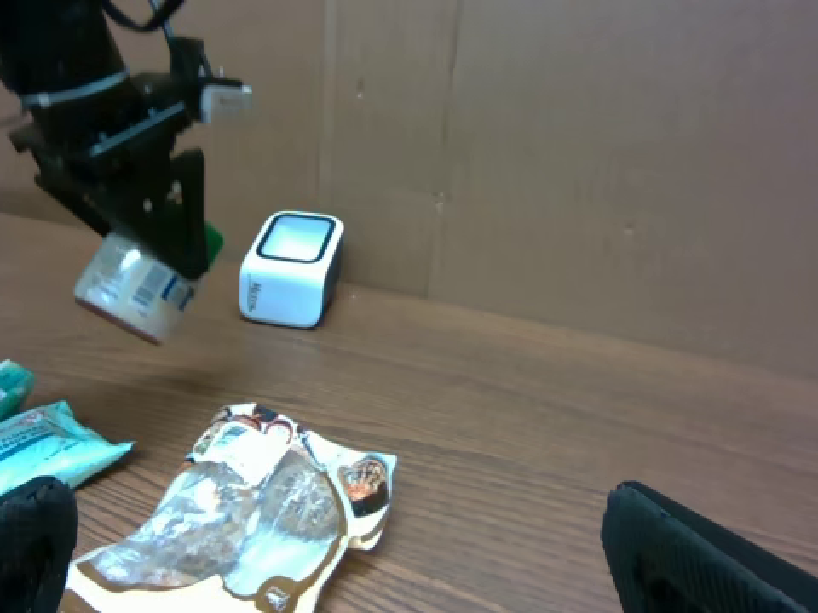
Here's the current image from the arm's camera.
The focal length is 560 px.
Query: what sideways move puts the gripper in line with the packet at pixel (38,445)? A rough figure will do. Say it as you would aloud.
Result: Nineteen centimetres to the left.
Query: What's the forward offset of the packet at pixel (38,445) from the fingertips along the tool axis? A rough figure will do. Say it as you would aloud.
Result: Twenty centimetres.
